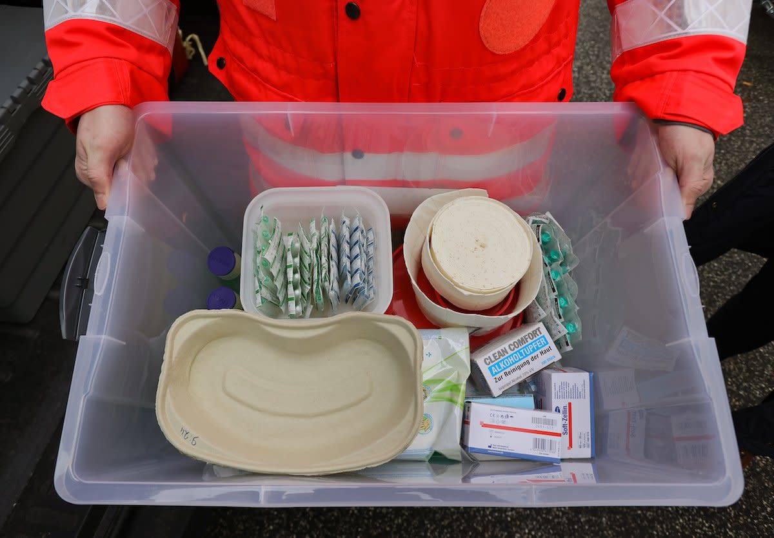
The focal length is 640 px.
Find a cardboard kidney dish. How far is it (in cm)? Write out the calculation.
Location: (290, 391)
Edges: (158, 389), (420, 391)
Size in the image = √((420 - 158)² + (391 - 389)²) = 262 px
True size ≈ 23.4 cm
Distance = focal length × true size / size in the image = 640 × 23.4 / 262 = 57.2 cm
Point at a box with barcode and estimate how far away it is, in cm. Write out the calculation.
Location: (511, 433)
Edges: (462, 426), (561, 438)
Size in the image = √((561 - 462)² + (438 - 426)²) = 100 px
True size ≈ 9.3 cm
Distance = focal length × true size / size in the image = 640 × 9.3 / 100 = 59.5 cm
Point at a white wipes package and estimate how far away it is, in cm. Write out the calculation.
Location: (441, 393)
Edges: (429, 459), (450, 328)
Size in the image = √((450 - 429)² + (459 - 328)²) = 133 px
True size ≈ 12.4 cm
Distance = focal length × true size / size in the image = 640 × 12.4 / 133 = 59.7 cm
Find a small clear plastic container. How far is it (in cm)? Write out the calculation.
Location: (315, 209)
Edges: (244, 225), (391, 241)
Size in the image = √((391 - 244)² + (241 - 225)²) = 148 px
True size ≈ 15.5 cm
Distance = focal length × true size / size in the image = 640 × 15.5 / 148 = 67.0 cm
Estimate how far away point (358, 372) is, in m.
0.582
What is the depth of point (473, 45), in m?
0.548
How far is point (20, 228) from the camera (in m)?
0.859
